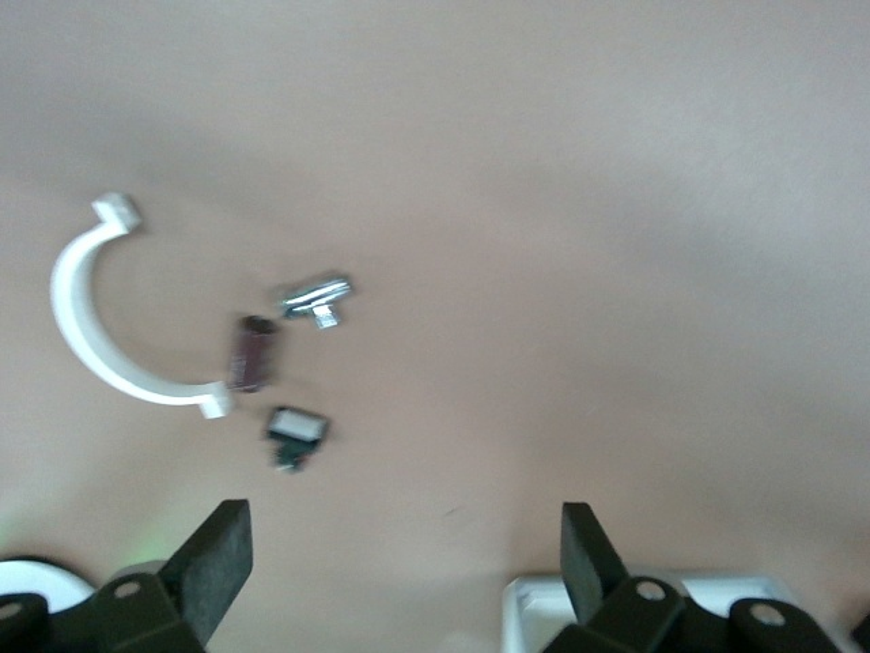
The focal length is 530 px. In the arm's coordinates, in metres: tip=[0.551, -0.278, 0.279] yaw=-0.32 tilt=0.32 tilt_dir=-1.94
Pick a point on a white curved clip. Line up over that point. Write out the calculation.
White curved clip: at (76, 319)
Spot straight below the gripper: (431, 268)
Error right in the picture ≈ -0.294 m
Error up in the picture ≈ -0.035 m
Picture right, in the arm's axes = (cos(yaw), sin(yaw)) = (cos(-0.32), sin(-0.32)) = (0.949, -0.315)
Picture up, in the arm's axes = (-sin(yaw), cos(yaw)) = (0.315, 0.949)
Move = error right × picture right + error up × picture up = -0.294 × (0.949, -0.315) + (-0.035) × (0.315, 0.949) = (-0.290, 0.059) m
Goal = tip + move = (0.551, -0.278) + (-0.290, 0.059) = (0.261, -0.219) m
Distance to move = √((-0.290)² + 0.059²) = 0.296 m
Lined up to begin with (within 0.02 m)? 0.296 ≥ 0.02, so no
